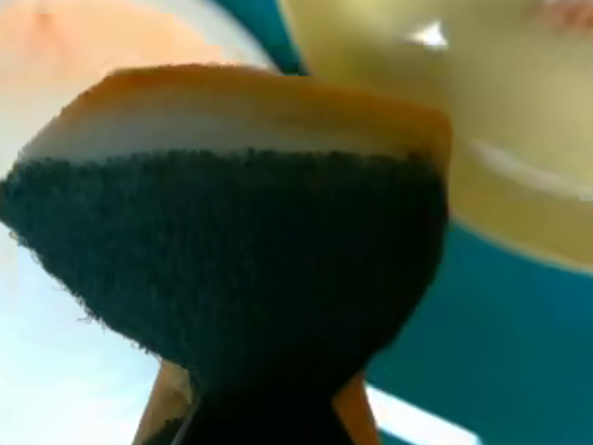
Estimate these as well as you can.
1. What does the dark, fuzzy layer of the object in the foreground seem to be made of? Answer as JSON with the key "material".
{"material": "rough scouring fibre"}
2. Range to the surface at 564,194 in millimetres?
151
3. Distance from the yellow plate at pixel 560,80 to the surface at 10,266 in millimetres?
167
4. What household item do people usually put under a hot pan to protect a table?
A trivet
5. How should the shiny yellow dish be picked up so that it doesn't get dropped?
Grip it firmly by the rim
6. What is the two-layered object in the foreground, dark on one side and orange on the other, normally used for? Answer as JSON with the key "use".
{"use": "scrubbing dishes"}
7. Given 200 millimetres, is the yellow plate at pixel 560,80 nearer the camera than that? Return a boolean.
True
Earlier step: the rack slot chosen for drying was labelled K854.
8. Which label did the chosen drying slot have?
K854
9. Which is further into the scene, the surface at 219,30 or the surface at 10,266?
surface at 10,266
